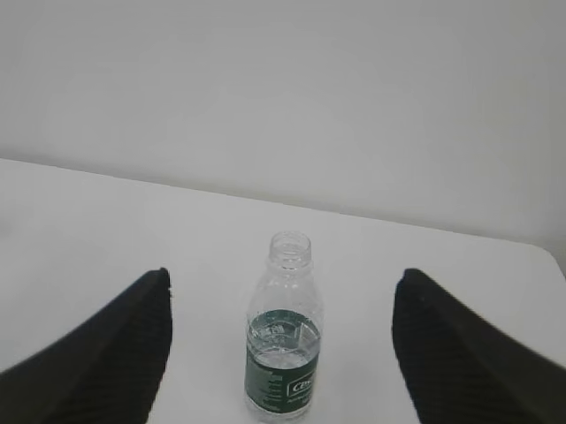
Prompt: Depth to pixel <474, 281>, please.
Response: Approx. 0.534 m.

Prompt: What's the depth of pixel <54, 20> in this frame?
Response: Approx. 0.567 m.

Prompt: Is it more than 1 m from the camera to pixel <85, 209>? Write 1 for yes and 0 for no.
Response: 0

